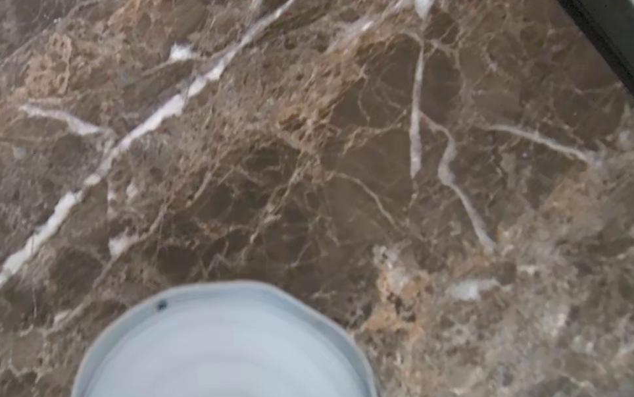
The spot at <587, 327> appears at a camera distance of 17.0 centimeters.
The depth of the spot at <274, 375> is 9.0 centimeters.
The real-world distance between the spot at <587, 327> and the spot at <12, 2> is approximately 23.6 centimeters.
